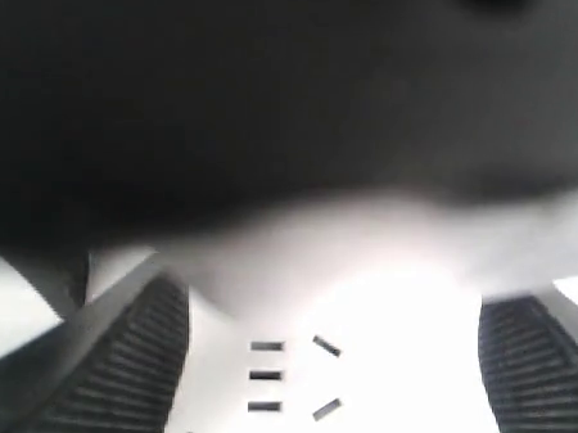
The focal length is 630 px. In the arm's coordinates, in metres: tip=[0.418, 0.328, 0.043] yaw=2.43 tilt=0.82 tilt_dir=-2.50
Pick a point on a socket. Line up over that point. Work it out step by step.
Socket: pixel (289, 377)
Where the gripper would land: (299, 357)
Gap right in the picture ≈ -0.002 m
Gap up in the picture ≈ -0.004 m
Picture right, in the arm's axes = (cos(yaw), sin(yaw)) = (cos(2.43), sin(2.43)) = (-0.757, 0.653)
Picture up, in the arm's axes = (-sin(yaw), cos(yaw)) = (-0.653, -0.757)
Move = gap right * picture right + gap up * picture up = -0.002 * (-0.757, 0.653) + (-0.004) * (-0.653, -0.757) = (0.004, 0.002) m
New position = tip + move = (0.418, 0.328) + (0.004, 0.002) = (0.422, 0.330) m
Length of the move = sqrt(0.004^2 + 0.002^2) = 0.004 m
Lined up before the move (within 0.02 m)? 0.004 < 0.02, so yes
